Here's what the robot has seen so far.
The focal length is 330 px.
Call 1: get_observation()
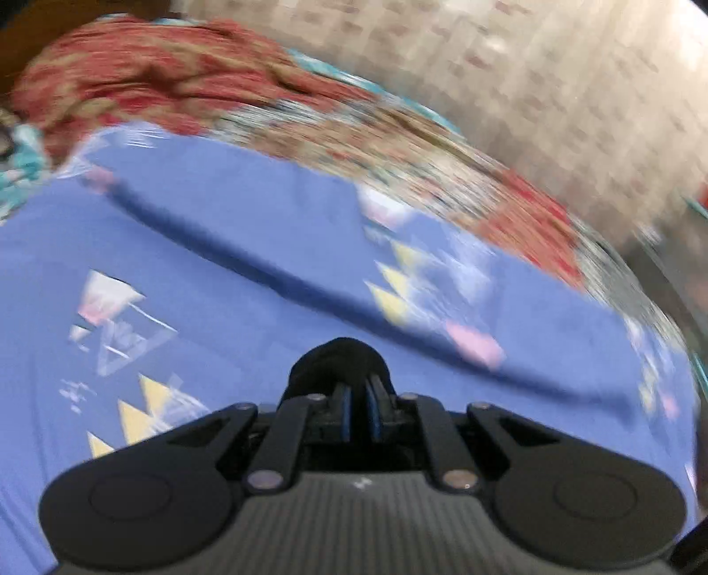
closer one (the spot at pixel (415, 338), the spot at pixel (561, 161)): the spot at pixel (415, 338)
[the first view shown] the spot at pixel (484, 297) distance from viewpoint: 408mm
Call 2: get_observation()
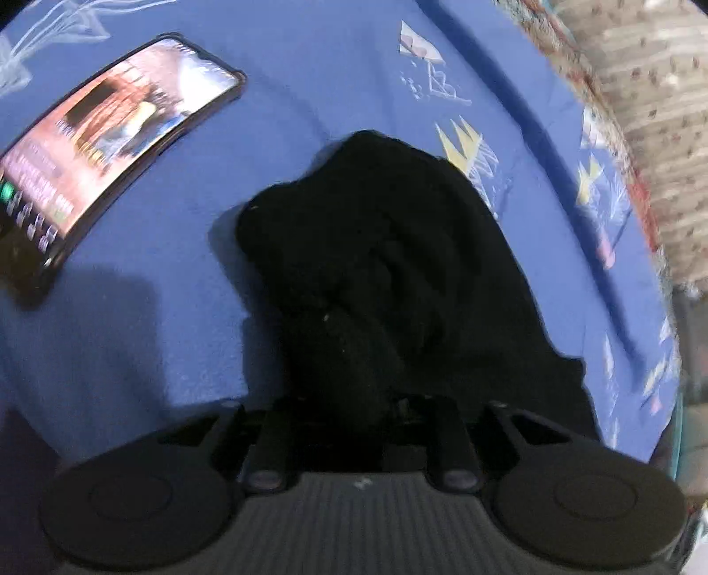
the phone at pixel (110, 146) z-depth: 99mm
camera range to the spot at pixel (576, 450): 61mm
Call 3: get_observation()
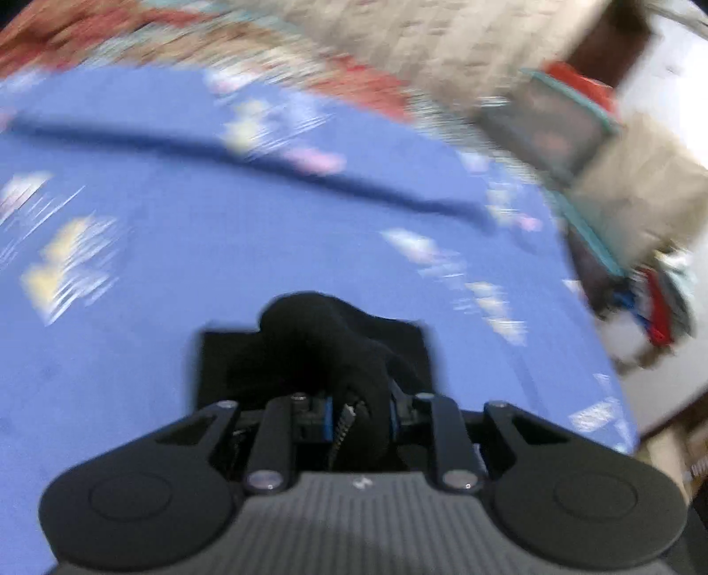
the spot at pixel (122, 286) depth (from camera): 239mm
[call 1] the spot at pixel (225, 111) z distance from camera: 454mm
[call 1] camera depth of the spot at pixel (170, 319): 309mm
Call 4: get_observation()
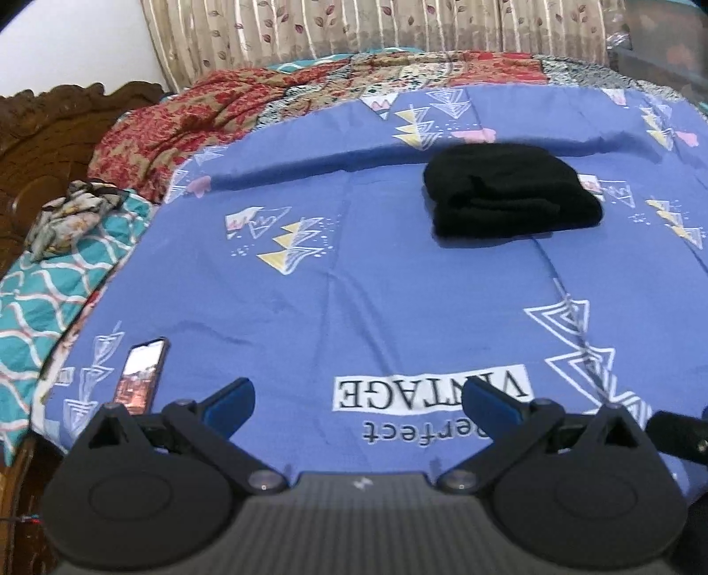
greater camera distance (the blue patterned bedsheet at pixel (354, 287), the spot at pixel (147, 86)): the spot at pixel (147, 86)
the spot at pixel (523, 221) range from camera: 343mm
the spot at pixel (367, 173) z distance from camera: 556mm
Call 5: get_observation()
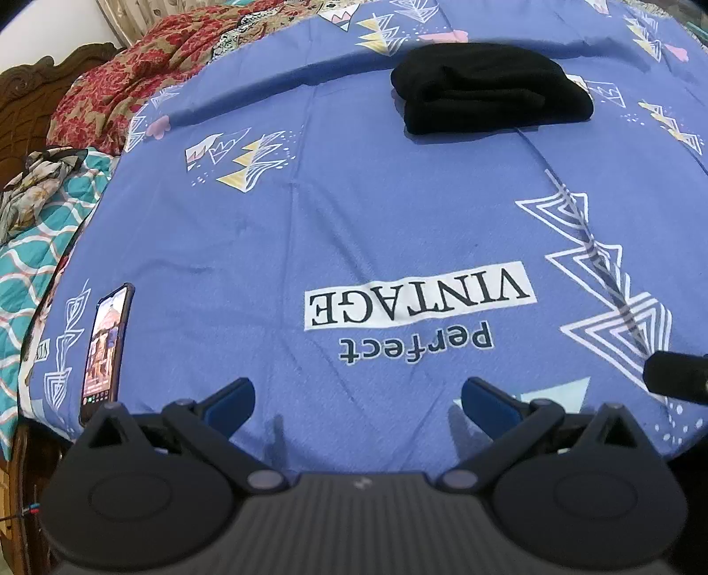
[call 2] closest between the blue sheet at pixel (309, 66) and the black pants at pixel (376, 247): the black pants
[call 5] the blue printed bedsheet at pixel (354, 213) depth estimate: 275mm
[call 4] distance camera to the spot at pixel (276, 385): 282mm
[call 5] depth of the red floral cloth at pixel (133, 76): 528mm
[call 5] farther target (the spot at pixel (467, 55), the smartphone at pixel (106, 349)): the spot at pixel (467, 55)
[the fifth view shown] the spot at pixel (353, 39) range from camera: 431mm
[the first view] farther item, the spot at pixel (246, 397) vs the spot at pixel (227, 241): the spot at pixel (227, 241)
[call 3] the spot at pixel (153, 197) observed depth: 325mm
